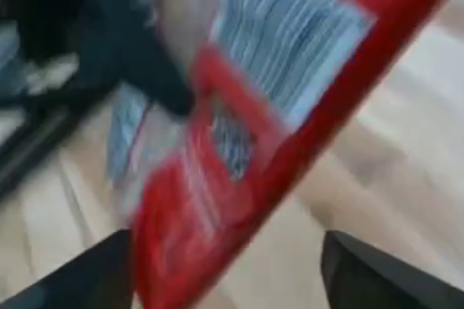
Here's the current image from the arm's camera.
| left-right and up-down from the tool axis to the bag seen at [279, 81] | 1.2 centimeters to the right, then 4.1 centimeters up. |
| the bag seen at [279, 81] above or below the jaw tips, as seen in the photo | Above. |
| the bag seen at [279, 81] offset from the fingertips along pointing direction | 1.0 centimeters. |
